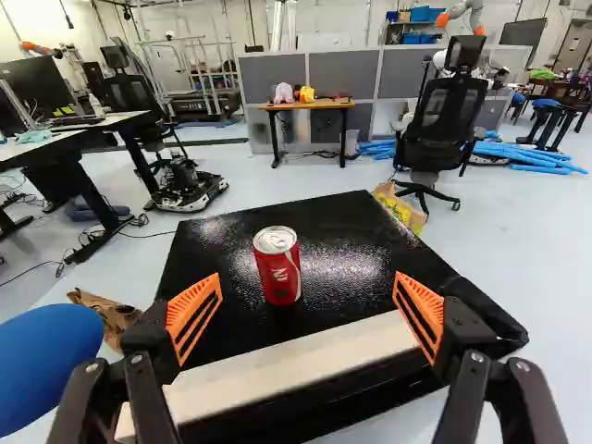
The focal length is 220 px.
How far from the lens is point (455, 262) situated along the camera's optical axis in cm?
143.3

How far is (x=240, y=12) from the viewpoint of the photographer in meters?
5.477

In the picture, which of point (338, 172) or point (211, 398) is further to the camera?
point (338, 172)

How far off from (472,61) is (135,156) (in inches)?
99.80

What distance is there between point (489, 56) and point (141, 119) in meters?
3.728

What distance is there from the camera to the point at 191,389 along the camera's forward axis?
0.233 meters

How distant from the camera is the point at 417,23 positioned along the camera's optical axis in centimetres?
543.2

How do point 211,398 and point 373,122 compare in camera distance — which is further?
point 373,122

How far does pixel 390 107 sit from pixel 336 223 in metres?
2.995

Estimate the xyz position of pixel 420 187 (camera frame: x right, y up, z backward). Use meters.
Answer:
(1.009, 0.387, -1.920)

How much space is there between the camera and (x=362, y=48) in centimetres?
242.8

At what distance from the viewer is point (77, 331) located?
0.515 metres

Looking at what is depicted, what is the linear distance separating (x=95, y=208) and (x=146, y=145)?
1.180 m

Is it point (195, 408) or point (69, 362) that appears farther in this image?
point (69, 362)

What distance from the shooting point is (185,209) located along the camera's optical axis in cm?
197.4

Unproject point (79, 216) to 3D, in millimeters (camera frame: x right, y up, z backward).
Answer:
(-2094, 139, -2018)

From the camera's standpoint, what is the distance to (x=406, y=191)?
1970 mm
